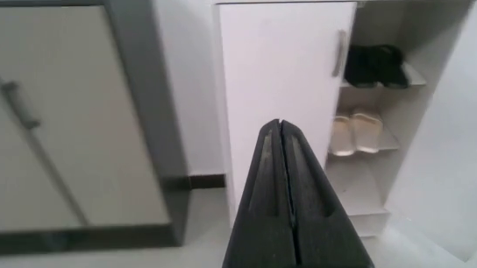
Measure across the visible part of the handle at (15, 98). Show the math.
Actual span ≈ 9.8 cm
Edge pixels: (6, 83), (33, 128)
Apparent span = √((33 − 6)² + (128 − 83)²) = 52 px
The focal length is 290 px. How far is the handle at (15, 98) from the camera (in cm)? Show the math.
Distance = focal length × actual span ÷ apparent span = 290 × 9.8 ÷ 52 = 54.7 cm
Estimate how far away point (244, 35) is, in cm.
48.8
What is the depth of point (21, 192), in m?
0.686
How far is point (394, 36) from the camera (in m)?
0.767
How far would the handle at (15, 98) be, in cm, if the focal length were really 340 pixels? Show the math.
Distance = focal length × actual span ÷ apparent span = 340 × 9.8 ÷ 52 = 64.1 cm
